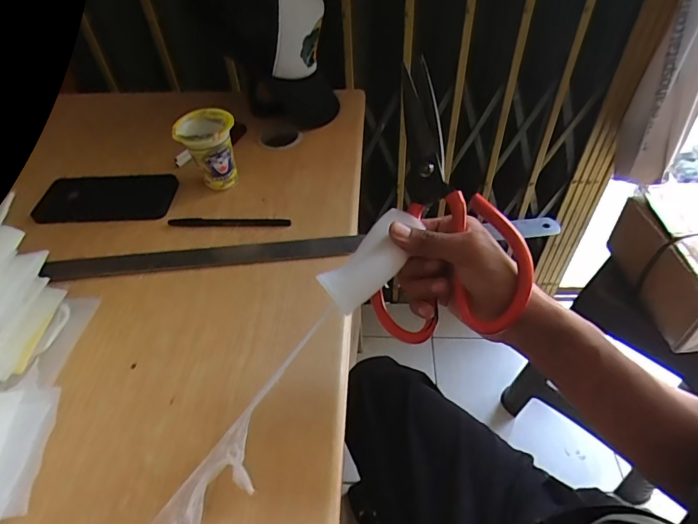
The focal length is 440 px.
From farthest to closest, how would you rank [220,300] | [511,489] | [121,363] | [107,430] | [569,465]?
[569,465], [511,489], [220,300], [121,363], [107,430]

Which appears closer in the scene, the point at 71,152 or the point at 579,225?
the point at 71,152

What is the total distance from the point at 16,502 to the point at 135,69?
0.835 metres

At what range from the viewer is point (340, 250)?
496 millimetres

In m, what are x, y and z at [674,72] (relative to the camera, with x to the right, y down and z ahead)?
(0.522, -0.305, 0.715)

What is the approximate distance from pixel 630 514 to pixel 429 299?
1.047 ft

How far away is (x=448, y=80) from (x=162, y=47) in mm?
508

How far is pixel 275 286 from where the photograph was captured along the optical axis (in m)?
0.458

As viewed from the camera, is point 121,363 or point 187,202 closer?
point 121,363

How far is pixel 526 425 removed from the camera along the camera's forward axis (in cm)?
110.3

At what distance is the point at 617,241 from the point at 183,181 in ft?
2.539

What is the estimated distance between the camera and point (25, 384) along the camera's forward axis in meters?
0.366

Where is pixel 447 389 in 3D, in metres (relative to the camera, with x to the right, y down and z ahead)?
(0.258, 0.332, 1.164)

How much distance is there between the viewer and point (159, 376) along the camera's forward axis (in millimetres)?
398

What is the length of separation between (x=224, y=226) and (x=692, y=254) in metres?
0.684

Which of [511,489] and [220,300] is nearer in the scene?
[220,300]

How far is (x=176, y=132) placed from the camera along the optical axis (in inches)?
20.35

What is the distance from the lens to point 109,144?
25.26 inches

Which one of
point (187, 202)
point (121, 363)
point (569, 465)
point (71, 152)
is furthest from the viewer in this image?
point (569, 465)

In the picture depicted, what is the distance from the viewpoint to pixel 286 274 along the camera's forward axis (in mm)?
468

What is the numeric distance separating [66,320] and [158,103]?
0.400 metres

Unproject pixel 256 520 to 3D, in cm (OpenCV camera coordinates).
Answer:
(-6.5, 18.2, 31.4)

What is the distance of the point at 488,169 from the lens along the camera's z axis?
1.085m
